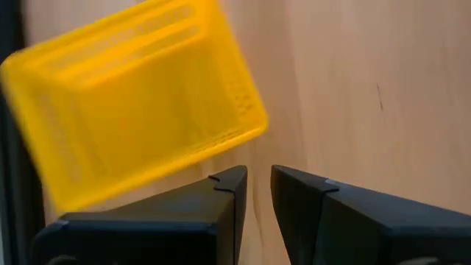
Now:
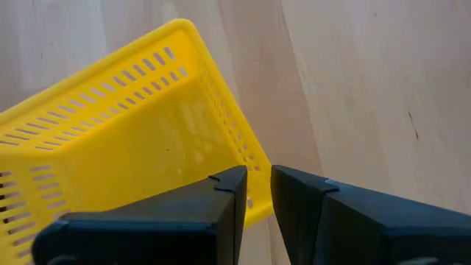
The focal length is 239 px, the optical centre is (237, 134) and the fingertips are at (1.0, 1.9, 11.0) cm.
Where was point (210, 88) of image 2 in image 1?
[221, 48]
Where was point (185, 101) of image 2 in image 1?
[197, 57]
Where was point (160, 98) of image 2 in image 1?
[175, 50]
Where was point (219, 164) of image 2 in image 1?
[221, 118]
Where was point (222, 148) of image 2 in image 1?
[225, 104]
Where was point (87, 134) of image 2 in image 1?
[108, 74]
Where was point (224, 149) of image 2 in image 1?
[227, 105]
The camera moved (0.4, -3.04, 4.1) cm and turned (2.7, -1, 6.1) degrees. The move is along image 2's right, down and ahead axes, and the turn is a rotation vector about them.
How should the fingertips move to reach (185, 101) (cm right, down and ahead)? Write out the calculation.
Same point in image 1: (197, 57)
Lens distortion: small
With the camera's turn undone = (197, 57) rotated by (-2.7, 1, -6.1) degrees = (195, 74)
Shift in y = 74 - 101 = -27 px
Pixels from centre = 74 - 134 = -60 px
Depth = (focal length * move down - pixels from centre * move ahead) / shift = (239 * (-3.04) - (-60) * 4.1) / (-27) = (-726.56 - (-246)) / (-27) = -480.56 / (-27) = 17.8 cm
Right of the camera = (x - centre x) * depth / focal length = (185 - 237) * 17.8 / 239 = -3.9 cm
Down from the camera = (y - centre y) * depth / focal length = (101 - 134) * 17.8 / 239 = -2.5 cm
Offset = (right, down, depth) - fingertips = (-3.9, -2.5, 17.8) - (1.0, 1.9, 11.0) = (-4.9, -4.4, 6.8) cm
Between the fingers? no
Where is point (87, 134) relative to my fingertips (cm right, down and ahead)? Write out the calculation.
Same point in image 1: (108, 74)
Lens distortion: small
With the camera's turn undone = (108, 74) rotated by (-2.7, 1, -6.1) degrees = (110, 100)
Shift in y = 100 - 134 = -34 px
Pixels from centre = 100 - 134 = -34 px
Depth = (focal length * move down - pixels from centre * move ahead) / shift = (239 * (-3.04) - (-34) * 4.1) / (-34) = (-726.56 - (-139.4)) / (-34) = -587.16 / (-34) = 17.3 cm
Right of the camera = (x - centre x) * depth / focal length = (87 - 237) * 17.3 / 239 = -10.9 cm
Down from the camera = (y - centre y) * depth / focal length = (134 - 134) * 17.3 / 239 = 0.0 cm
Offset = (right, down, depth) - fingertips = (-10.9, 0.0, 17.3) - (1.0, 1.9, 11.0) = (-11.9, -1.9, 6.3) cm
Between the fingers? no
